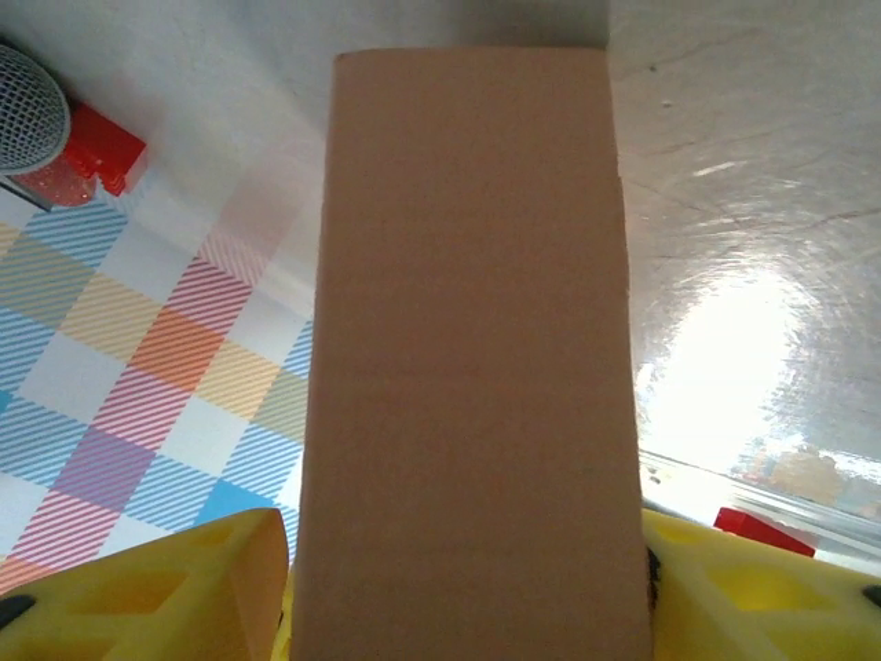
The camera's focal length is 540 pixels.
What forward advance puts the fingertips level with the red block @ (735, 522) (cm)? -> Roughly 25.0 centimetres ahead of the tips.
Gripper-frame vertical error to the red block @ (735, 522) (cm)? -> The gripper should go 25.3 centimetres down.
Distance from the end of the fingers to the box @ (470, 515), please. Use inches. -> 1.2 inches from the fingertips.
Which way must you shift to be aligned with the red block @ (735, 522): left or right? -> Right for the red block @ (735, 522).
